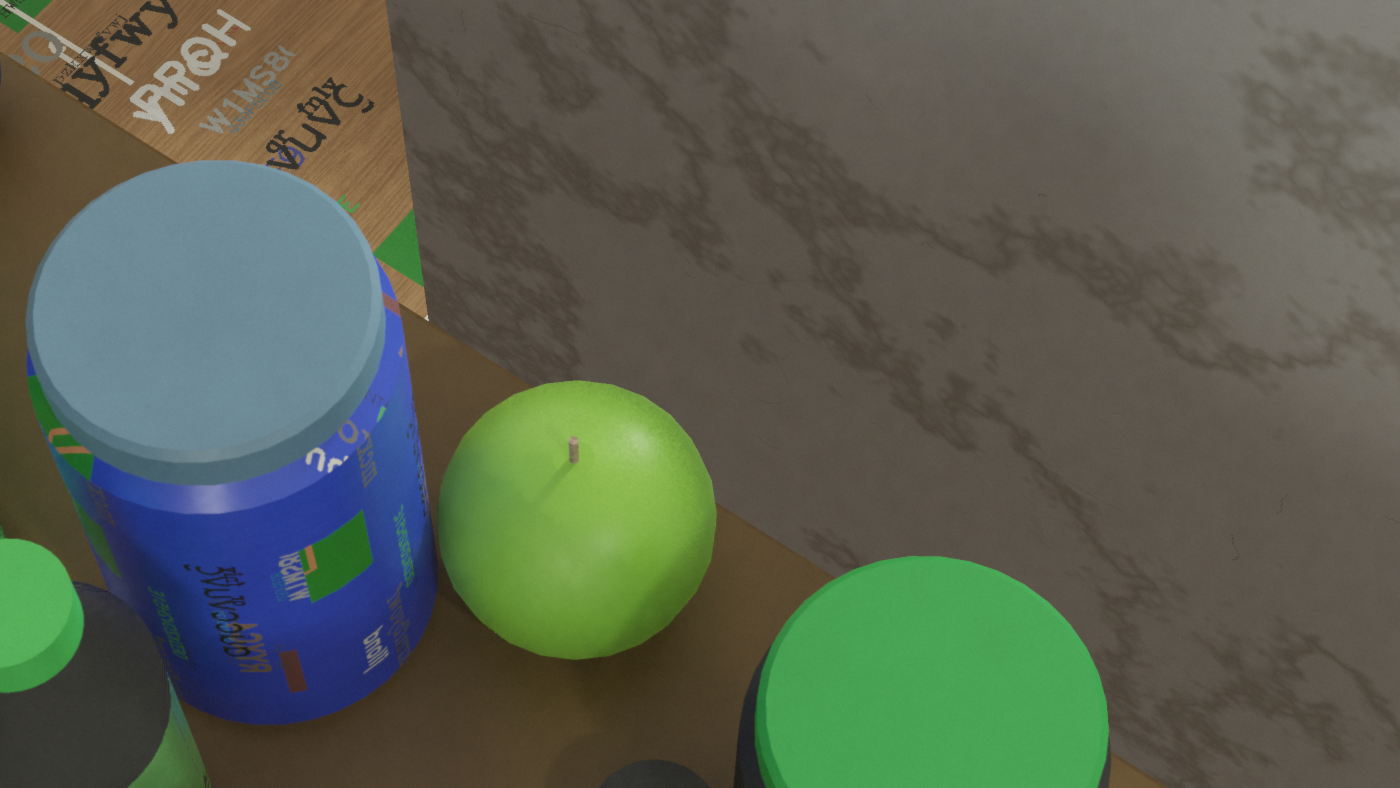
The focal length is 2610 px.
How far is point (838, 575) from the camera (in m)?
1.313
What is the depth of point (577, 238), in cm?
120.6
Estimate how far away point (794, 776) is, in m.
0.581
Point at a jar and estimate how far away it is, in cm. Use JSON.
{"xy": [239, 434], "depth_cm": 56.7}
